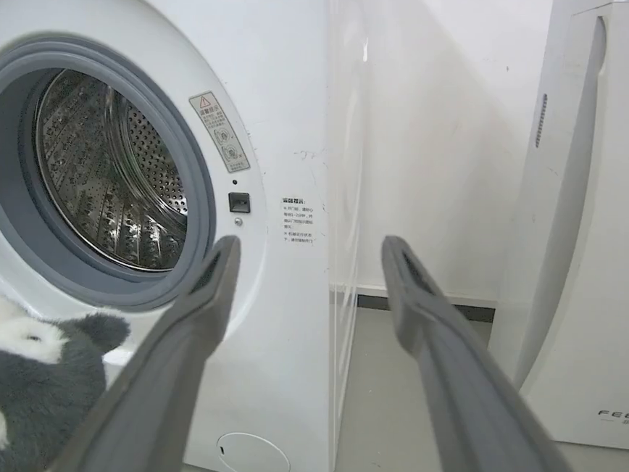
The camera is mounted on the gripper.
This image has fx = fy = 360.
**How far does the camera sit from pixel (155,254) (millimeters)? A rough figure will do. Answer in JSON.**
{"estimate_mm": 586}

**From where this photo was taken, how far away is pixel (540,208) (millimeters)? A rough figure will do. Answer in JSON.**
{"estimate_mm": 541}

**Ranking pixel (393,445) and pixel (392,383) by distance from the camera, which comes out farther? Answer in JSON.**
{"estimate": "pixel (392,383)"}

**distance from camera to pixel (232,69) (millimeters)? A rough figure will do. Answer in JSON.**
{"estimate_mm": 303}

